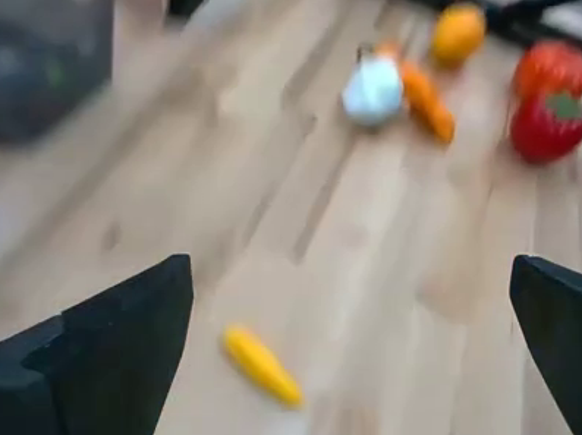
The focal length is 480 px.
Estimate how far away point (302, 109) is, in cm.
45.3
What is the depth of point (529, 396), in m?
0.327
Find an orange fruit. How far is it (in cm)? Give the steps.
Position in the image: (456, 38)
Opposite edges: (447, 67), (468, 4)
Span in pixels = √((468 − 447)² + (67 − 4)²) = 66 px
Real span ≈ 7.3 cm
Distance from the camera = focal length × real span ÷ span in pixels = 480 × 7.3 ÷ 66 = 53.1 cm
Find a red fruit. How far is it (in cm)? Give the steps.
Position in the image: (550, 120)
Opposite edges: (539, 98), (557, 159)
Span in pixels = √((557 − 539)² + (159 − 98)²) = 64 px
Real span ≈ 6.1 cm
Distance from the camera = focal length × real span ÷ span in pixels = 480 × 6.1 ÷ 64 = 45.8 cm
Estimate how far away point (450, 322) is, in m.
0.348
